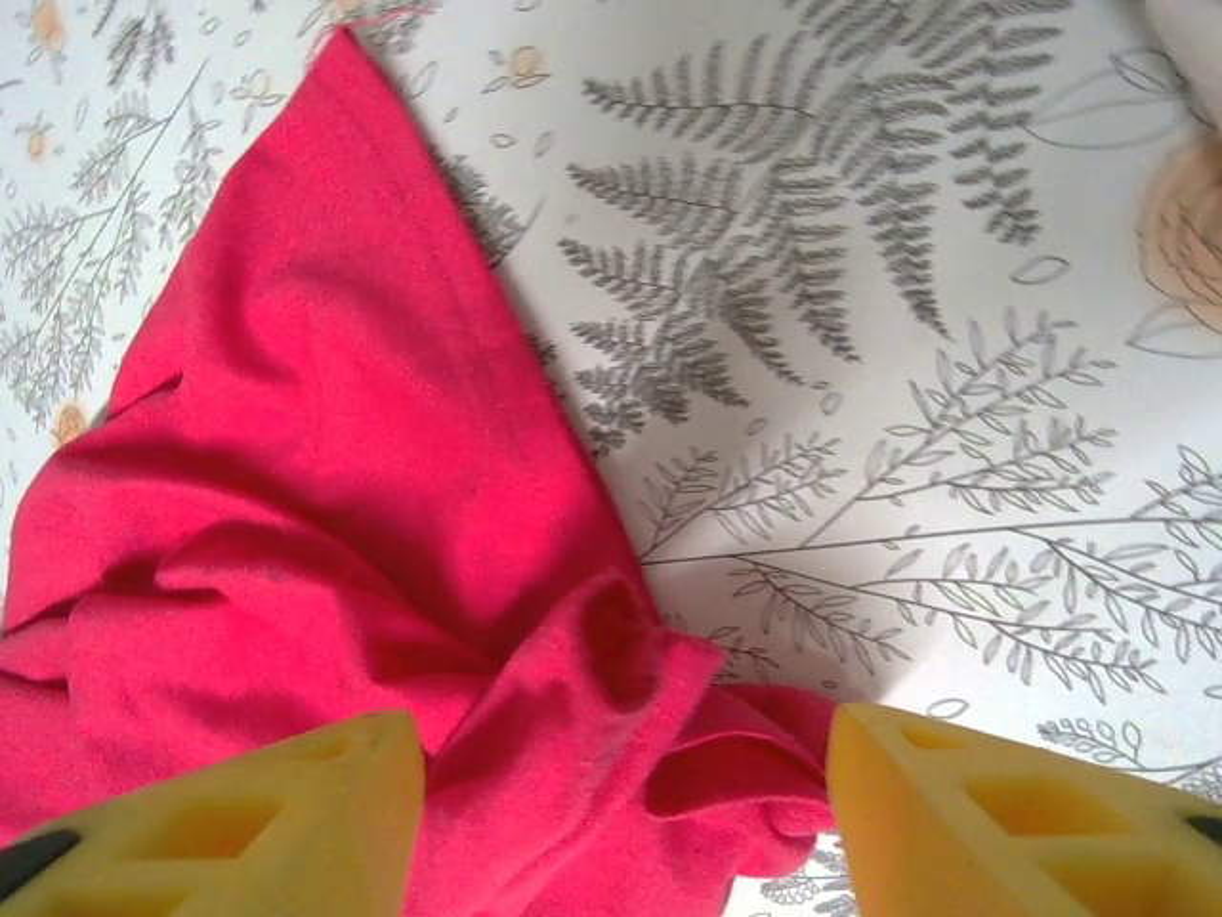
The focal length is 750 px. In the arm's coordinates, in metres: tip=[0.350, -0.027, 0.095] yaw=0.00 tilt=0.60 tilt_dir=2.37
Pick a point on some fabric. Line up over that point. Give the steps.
Fabric: pixel (333, 511)
Where the gripper would land: (781, 604)
Offset right in the picture ≈ -0.129 m
Offset up in the picture ≈ 0.017 m
Picture right, in the arm's axes = (cos(yaw), sin(yaw)) = (cos(0.00), sin(0.00)) = (1.000, 0.000)
Picture up, in the arm's axes = (-sin(yaw), cos(yaw)) = (0.000, 1.000)
Move = offset right × picture right + offset up × picture up = -0.129 × (1.000, 0.000) + 0.017 × (0.000, 1.000) = (-0.129, 0.017) m
New position = tip + move = (0.350, -0.027) + (-0.129, 0.017) = (0.221, -0.010) m
Length of the move = √((-0.129)² + 0.017²) = 0.130 m
Lined up to begin with (within 0.02 m)? 0.130 ≥ 0.02, so no
